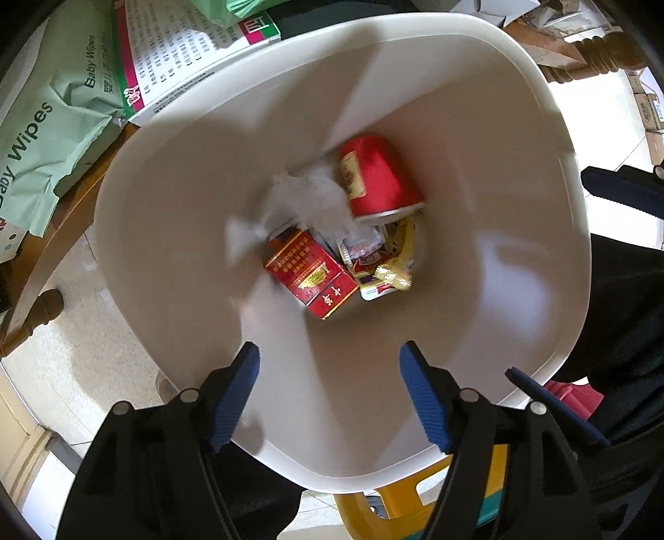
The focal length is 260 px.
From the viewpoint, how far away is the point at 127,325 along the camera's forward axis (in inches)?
11.81

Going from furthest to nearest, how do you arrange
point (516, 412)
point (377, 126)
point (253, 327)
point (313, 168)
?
point (313, 168), point (377, 126), point (253, 327), point (516, 412)

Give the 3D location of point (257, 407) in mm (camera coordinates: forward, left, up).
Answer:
(119, 37, -67)

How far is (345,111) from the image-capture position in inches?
5.19

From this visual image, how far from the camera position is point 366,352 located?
0.24 metres

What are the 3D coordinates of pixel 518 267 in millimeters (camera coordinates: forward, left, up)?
(165, -154, 10)

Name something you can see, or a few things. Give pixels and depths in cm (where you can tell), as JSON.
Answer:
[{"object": "crumpled white tissue", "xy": [311, 200]}, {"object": "white trash bin", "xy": [540, 291], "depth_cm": 14.4}, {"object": "red paper cup", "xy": [376, 183], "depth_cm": 21.7}, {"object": "yellow stool", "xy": [394, 507]}, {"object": "red cigarette pack", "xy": [311, 276], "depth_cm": 25.6}, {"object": "printed booklet", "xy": [179, 50]}]

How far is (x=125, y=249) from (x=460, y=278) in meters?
0.28

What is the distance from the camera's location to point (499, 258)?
0.607ft

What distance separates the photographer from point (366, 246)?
26.1 cm

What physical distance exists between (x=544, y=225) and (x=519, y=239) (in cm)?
3.2

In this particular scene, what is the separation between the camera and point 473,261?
22.4 centimetres

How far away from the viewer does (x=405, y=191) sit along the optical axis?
0.728ft

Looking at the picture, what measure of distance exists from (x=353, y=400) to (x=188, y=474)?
0.17m

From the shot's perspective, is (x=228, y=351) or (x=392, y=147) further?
(x=392, y=147)

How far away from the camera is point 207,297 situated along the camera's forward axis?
0.422ft

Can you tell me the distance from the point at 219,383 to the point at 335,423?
0.389 feet

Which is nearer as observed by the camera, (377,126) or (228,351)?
(228,351)
